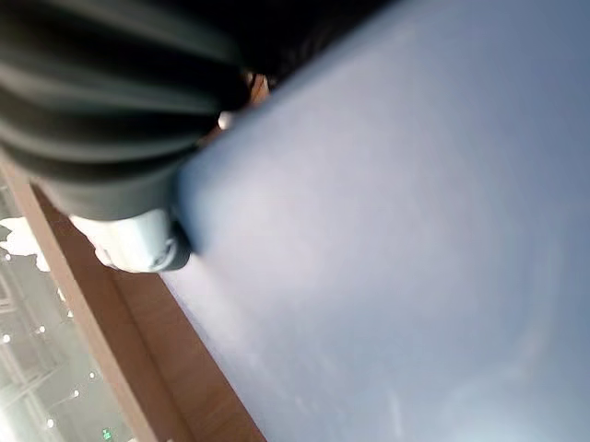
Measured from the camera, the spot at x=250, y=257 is 8.6 centimeters away.
